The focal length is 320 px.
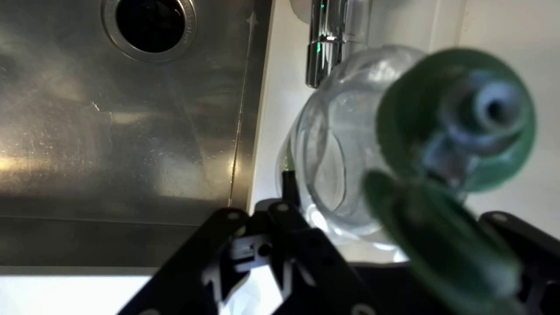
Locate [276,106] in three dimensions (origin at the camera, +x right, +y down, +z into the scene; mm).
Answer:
(-6, -51, 316)

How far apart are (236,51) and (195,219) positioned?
254 millimetres

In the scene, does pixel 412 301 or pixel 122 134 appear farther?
pixel 122 134

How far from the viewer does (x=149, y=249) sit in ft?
1.219

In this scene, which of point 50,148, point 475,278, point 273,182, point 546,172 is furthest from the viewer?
point 50,148

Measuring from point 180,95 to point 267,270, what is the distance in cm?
27.3

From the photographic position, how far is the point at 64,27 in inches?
16.17

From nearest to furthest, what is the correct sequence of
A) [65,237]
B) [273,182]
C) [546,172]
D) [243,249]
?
[243,249], [546,172], [273,182], [65,237]

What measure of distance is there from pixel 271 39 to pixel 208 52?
18.3cm

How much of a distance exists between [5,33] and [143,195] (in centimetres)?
26.0

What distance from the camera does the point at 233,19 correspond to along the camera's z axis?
0.461 m

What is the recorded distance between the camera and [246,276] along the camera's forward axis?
12.3cm

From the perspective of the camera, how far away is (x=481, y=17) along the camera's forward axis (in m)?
0.224

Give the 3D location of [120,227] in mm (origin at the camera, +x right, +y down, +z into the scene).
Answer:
(-219, 94, 436)

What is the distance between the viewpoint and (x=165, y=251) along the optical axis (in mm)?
373

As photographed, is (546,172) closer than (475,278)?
No

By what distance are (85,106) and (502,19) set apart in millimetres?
460

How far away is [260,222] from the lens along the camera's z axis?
12.3cm

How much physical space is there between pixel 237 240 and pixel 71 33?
440 millimetres

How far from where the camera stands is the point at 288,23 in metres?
0.310

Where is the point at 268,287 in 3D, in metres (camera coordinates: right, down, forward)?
(-0.015, 0.132, 0.329)

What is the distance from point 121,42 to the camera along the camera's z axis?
1.414 ft

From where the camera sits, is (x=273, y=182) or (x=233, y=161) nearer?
(x=273, y=182)
